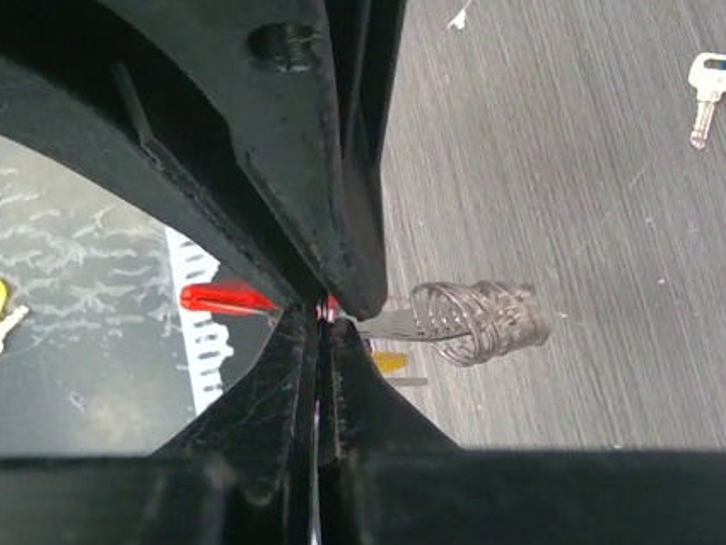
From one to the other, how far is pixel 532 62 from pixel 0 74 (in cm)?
40.4

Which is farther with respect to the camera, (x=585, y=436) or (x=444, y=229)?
(x=444, y=229)

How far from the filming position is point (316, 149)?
0.101 m

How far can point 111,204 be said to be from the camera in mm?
523

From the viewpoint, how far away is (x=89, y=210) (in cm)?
52.9

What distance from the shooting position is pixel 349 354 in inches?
4.58

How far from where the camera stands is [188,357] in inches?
19.68

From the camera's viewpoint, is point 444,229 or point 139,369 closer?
point 444,229

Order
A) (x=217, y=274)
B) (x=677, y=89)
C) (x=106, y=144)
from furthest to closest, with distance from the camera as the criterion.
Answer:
(x=217, y=274) → (x=677, y=89) → (x=106, y=144)

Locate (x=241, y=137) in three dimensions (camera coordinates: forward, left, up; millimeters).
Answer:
(97, 16, 18)

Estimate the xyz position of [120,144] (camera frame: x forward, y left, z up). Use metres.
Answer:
(0.097, 0.032, 0.017)

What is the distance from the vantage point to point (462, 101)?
45.3 centimetres

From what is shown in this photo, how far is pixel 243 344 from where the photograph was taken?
1.601ft

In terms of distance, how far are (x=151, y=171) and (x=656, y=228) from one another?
1.210 feet

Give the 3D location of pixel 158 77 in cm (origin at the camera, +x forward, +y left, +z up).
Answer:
(9.8, 2.8, 2.6)

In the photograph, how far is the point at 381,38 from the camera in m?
0.133

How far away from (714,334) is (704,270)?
3.4cm

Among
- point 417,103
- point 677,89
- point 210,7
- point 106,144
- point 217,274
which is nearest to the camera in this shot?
point 210,7

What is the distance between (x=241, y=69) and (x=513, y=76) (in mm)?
387

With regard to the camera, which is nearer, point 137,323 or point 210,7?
point 210,7

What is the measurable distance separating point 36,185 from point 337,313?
0.473m

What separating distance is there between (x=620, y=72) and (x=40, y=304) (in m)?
0.427

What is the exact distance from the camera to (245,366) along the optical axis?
487 millimetres
